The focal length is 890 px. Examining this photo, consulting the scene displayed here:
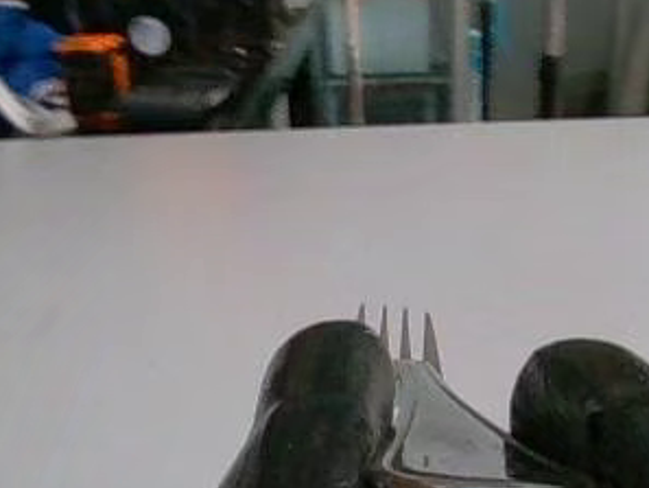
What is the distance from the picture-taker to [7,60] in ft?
3.42

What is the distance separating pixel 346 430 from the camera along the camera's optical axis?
0.08m

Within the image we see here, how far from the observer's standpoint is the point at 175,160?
845 millimetres

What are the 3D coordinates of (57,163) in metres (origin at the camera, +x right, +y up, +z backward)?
(-0.244, 0.073, -0.848)

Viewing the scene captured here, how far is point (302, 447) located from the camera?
7.2cm

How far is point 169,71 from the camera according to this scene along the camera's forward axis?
1065 millimetres

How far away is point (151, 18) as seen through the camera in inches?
47.73

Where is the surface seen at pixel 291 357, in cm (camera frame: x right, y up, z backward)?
(-0.3, -1.2, -9.4)

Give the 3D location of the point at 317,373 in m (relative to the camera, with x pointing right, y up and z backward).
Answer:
(0.000, -0.013, -0.086)

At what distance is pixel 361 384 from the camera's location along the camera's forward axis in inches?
3.36

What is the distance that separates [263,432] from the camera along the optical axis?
78 mm

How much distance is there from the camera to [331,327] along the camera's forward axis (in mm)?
100
